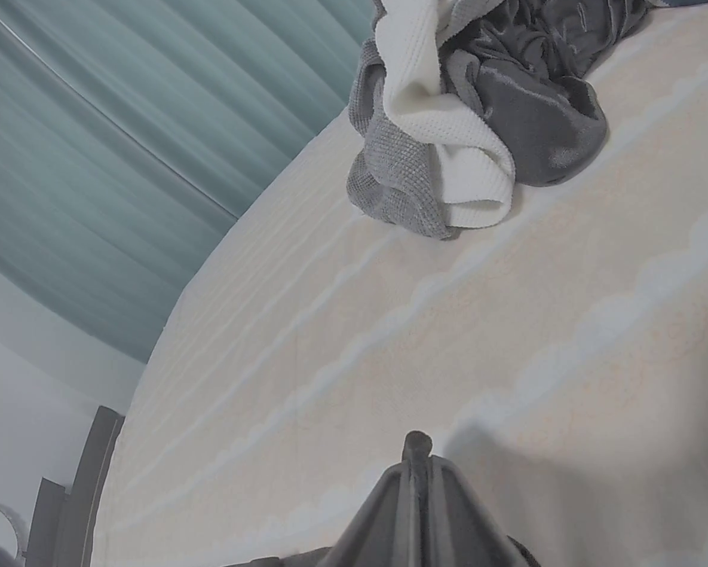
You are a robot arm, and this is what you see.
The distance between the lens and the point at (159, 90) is 47 inches.
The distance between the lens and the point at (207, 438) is 11 inches.
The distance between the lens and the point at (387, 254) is 8 inches.
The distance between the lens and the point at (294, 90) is 49 inches.
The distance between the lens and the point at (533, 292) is 4 inches.
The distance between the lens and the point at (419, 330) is 6 inches.
